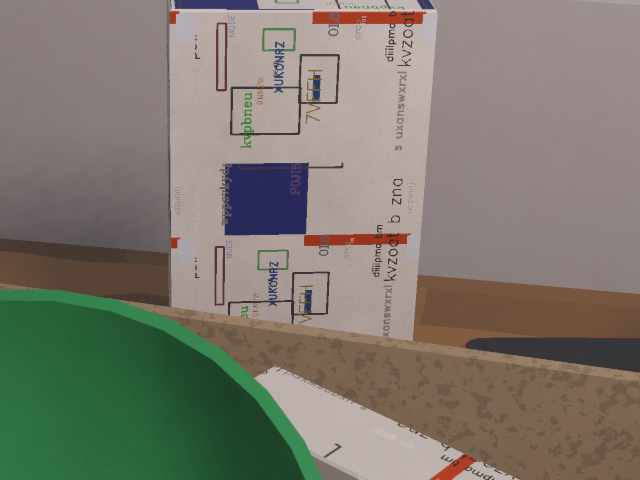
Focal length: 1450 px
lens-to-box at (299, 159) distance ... 473 mm.
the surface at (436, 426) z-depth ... 463 mm.
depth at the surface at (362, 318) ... 503 mm.
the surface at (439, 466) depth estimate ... 388 mm.
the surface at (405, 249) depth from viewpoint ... 493 mm.
